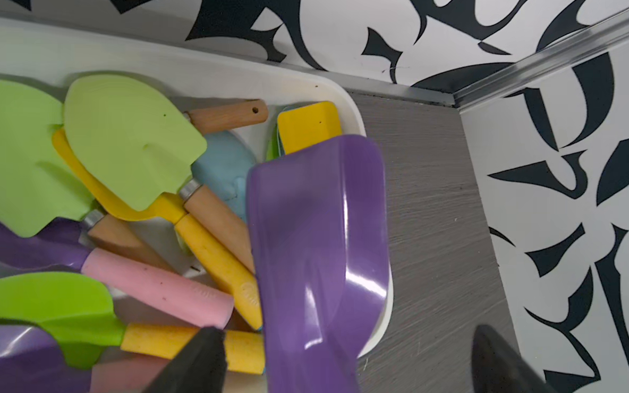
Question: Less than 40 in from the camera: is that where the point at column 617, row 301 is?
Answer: yes

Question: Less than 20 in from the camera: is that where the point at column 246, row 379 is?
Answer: yes

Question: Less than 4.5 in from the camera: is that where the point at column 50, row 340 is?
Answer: no

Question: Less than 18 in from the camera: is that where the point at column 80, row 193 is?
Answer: yes

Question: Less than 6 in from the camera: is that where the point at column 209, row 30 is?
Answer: no

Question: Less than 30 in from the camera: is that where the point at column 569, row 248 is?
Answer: yes

